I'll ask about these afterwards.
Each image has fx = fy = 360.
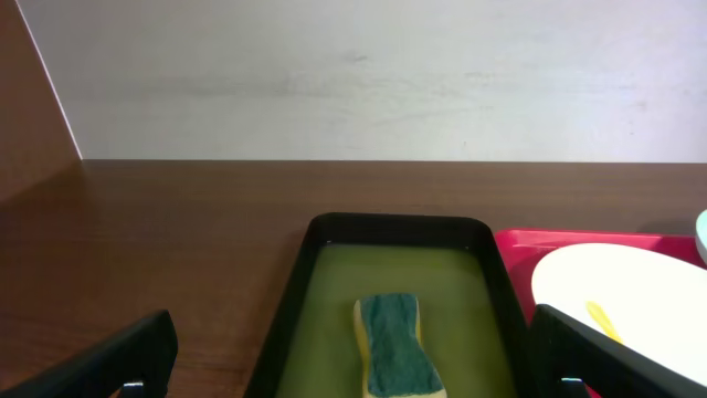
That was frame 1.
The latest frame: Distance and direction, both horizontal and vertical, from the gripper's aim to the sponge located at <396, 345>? Right by 3.0 cm, down by 13.6 cm.
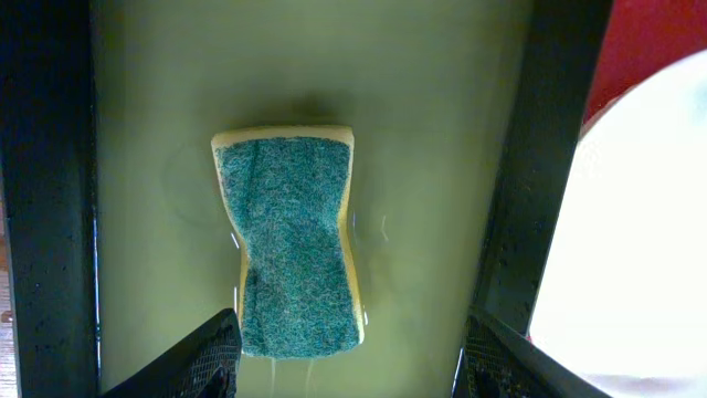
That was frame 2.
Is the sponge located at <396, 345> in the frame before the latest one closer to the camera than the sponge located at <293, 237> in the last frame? No.
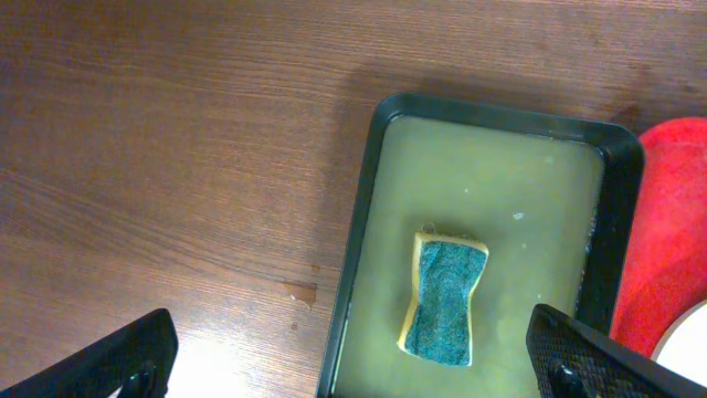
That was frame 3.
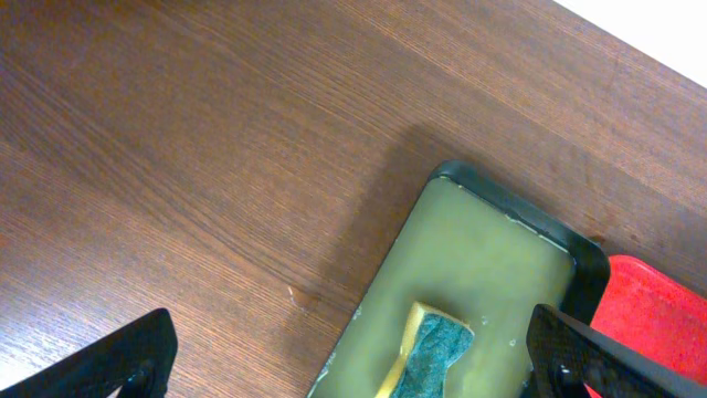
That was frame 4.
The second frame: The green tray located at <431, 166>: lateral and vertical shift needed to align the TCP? Right by 3.5 cm, up by 1.4 cm.
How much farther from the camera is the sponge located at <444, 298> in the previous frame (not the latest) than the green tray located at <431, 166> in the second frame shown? 10.6 cm.
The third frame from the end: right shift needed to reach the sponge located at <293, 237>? No.
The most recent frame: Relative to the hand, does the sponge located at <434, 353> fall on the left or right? Right.
